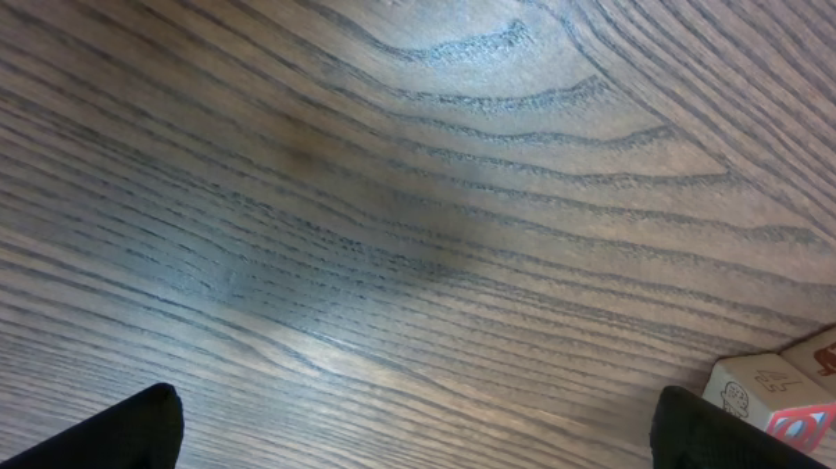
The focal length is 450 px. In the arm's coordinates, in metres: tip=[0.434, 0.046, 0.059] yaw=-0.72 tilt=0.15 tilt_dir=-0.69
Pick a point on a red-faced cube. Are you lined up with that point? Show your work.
Red-faced cube: at (758, 387)
Spot straight below the gripper: (379, 265)
Offset right in the image ≈ 0.153 m
Offset up in the image ≈ -0.057 m
Image right, in the arm's axes = (cos(yaw), sin(yaw)) = (cos(-0.72), sin(-0.72)) = (0.752, -0.659)
Image up, in the arm's axes = (-sin(yaw), cos(yaw)) = (0.659, 0.752)
Move = offset right × image right + offset up × image up = 0.153 × (0.752, -0.659) + (-0.057) × (0.659, 0.752) = (0.077, -0.144) m
New position = tip + move = (0.434, 0.046) + (0.077, -0.144) = (0.511, -0.098) m
Distance to move = √(0.077² + (-0.144)²) = 0.163 m
Lined up (within 0.02 m)? 0.163 ≥ 0.02, so no
